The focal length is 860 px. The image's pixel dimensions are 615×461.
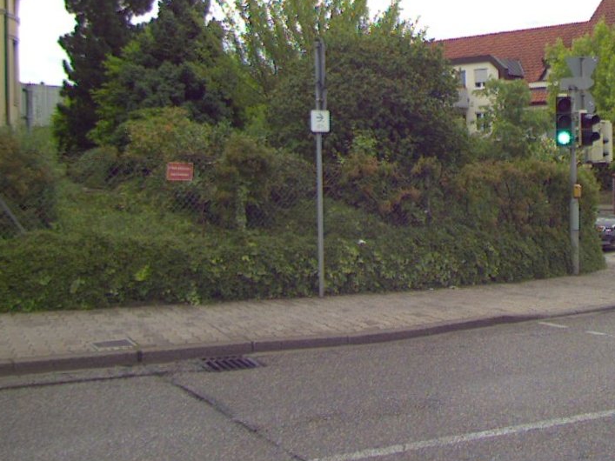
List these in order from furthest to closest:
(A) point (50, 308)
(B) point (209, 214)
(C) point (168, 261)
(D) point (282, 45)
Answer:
(D) point (282, 45), (B) point (209, 214), (C) point (168, 261), (A) point (50, 308)

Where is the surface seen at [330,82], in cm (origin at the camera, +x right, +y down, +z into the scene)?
(35, -213, 1273)

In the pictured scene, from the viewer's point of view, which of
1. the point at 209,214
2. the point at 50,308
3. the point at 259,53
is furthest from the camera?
the point at 259,53

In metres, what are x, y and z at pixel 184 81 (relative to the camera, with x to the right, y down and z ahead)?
(-2.76, -3.28, 19.77)

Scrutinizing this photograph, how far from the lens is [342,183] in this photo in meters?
13.0

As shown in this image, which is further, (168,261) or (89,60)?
(89,60)

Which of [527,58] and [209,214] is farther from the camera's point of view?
[527,58]

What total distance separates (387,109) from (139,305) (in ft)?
16.6

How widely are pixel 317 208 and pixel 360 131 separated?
4.30 ft

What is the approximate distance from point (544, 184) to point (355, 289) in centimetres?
478

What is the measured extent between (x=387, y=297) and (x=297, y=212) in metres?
1.78

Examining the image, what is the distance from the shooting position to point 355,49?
13.7m

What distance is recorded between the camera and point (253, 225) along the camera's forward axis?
36.9ft

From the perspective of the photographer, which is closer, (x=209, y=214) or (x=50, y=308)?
(x=50, y=308)

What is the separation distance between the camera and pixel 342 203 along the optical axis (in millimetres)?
12719

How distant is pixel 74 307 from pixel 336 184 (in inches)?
218

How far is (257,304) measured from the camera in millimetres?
9679

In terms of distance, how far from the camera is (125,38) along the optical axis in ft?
70.6

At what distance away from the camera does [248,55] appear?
1673 cm

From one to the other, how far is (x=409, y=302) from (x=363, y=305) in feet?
1.99

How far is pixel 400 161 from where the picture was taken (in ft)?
42.5

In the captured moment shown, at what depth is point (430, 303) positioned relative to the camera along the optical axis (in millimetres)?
9899

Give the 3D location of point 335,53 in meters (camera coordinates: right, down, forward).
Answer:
(0.45, -2.68, 13.38)
